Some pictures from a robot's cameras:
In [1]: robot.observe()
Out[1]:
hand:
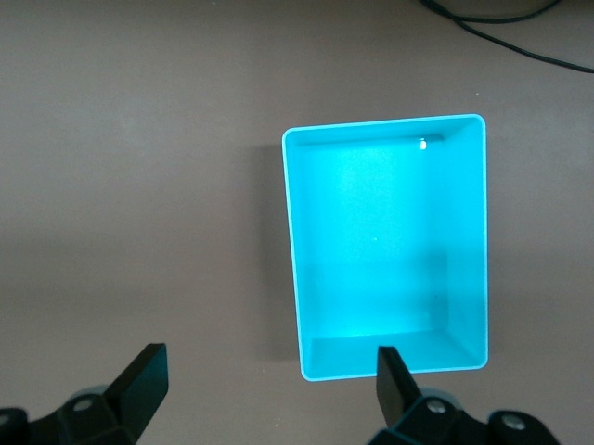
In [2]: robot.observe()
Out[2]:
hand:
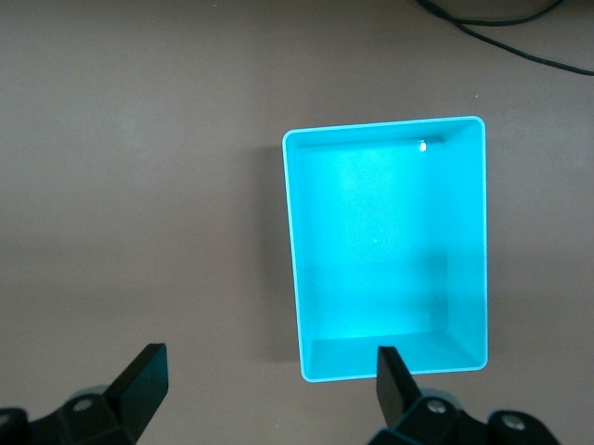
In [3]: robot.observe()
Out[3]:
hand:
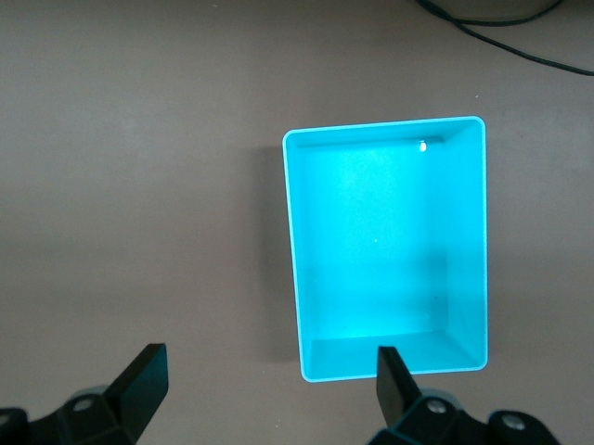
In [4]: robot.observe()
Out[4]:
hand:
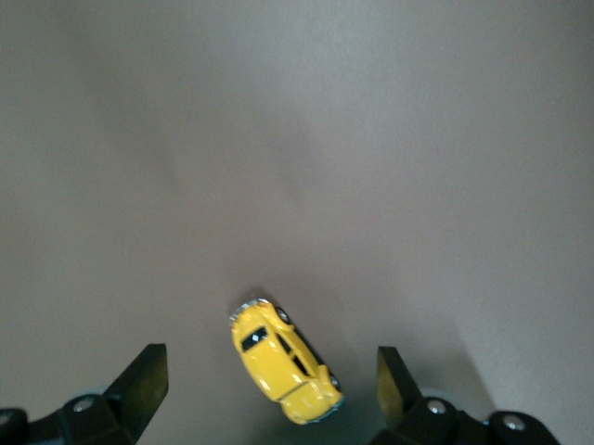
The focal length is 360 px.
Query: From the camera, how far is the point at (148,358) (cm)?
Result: 13.4
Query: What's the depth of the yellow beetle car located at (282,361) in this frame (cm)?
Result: 27.2
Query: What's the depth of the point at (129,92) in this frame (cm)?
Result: 30.1
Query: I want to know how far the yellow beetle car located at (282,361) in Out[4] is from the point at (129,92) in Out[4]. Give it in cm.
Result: 25.4
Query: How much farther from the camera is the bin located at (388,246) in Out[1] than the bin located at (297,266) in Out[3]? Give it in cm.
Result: 8.3
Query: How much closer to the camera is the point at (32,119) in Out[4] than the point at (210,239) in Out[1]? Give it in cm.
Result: 21.9
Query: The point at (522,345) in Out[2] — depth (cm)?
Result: 55.0
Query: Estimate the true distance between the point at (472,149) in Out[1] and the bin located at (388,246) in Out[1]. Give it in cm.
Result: 17.5
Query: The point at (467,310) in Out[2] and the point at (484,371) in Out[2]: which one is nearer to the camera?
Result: point at (467,310) in Out[2]
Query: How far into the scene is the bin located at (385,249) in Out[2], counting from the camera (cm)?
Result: 53.5
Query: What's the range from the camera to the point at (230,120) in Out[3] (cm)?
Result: 51.6
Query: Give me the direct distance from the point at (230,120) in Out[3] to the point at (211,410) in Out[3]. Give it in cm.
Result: 45.2
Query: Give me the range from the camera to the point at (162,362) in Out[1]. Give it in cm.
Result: 14.7
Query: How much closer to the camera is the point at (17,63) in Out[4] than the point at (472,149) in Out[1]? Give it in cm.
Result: 13.1
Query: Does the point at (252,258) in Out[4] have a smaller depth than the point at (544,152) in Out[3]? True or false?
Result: true
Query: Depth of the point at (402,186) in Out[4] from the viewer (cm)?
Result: 27.7
